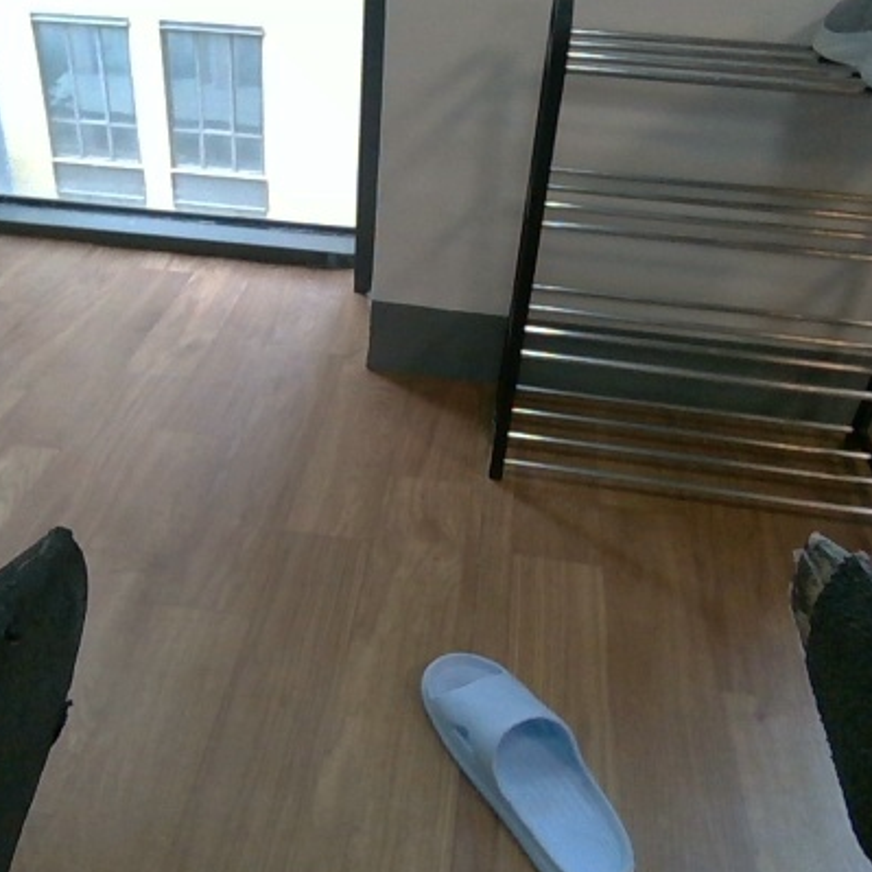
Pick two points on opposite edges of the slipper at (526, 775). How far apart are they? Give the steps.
Real span ≈ 8.4 cm
Edge pixels: (490, 803), (573, 740)
Span in the image = √((573 - 490)² + (803 - 740)²) = 104 px
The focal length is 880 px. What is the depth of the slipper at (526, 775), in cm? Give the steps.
Depth = focal length · real span / span in the image = 880 · 8.4 / 104 = 71.1 cm
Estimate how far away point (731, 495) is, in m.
0.966
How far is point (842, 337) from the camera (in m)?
1.099
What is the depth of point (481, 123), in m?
1.041
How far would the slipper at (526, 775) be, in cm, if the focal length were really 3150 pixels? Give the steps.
Depth = focal length · real span / span in the image = 3150 · 8.4 / 104 = 254.4 cm
